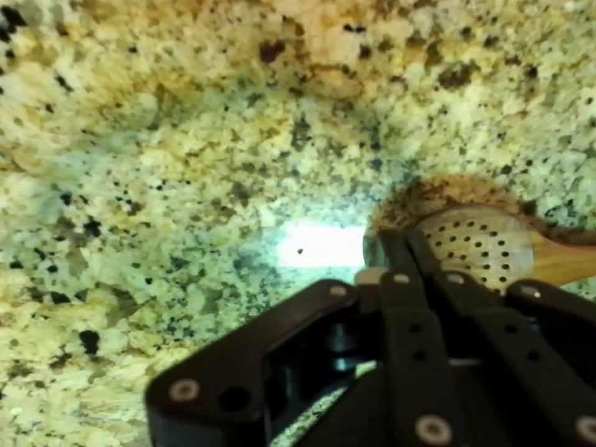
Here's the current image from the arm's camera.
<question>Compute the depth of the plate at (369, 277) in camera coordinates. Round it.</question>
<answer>No plate in view, so I can't say.</answer>
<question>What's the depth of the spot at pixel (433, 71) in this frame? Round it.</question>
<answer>0.19 metres</answer>
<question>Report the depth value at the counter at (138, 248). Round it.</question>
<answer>0.22 metres</answer>
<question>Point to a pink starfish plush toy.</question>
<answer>I can't spot any pink starfish plush toy.</answer>
